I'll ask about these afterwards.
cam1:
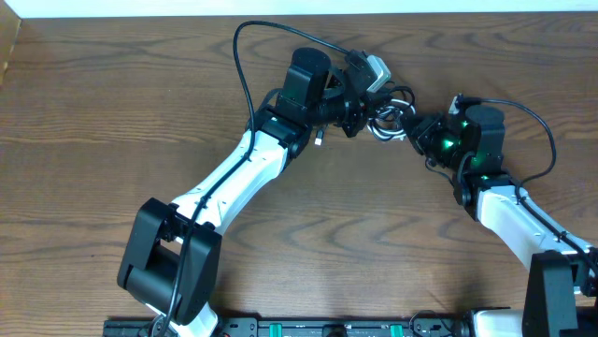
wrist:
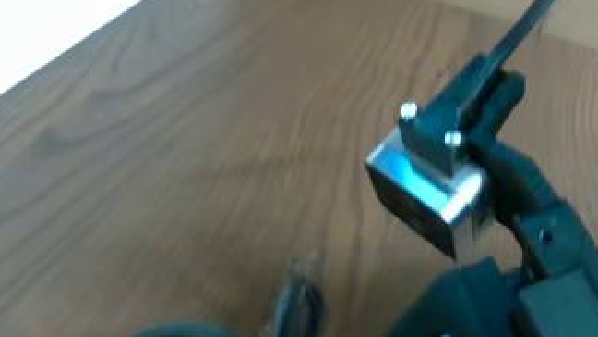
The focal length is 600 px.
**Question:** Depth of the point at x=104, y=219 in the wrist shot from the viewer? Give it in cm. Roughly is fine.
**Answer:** 42

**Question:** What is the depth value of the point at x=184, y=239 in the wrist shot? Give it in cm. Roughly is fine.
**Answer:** 42

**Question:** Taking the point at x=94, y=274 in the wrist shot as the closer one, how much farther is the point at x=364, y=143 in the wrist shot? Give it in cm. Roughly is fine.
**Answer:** 15

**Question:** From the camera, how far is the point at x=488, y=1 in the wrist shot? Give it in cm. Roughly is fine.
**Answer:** 76

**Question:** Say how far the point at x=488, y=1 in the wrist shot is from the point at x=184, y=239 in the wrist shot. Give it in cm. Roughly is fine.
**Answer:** 53

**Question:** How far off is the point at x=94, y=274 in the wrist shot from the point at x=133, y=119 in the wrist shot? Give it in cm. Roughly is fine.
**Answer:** 17

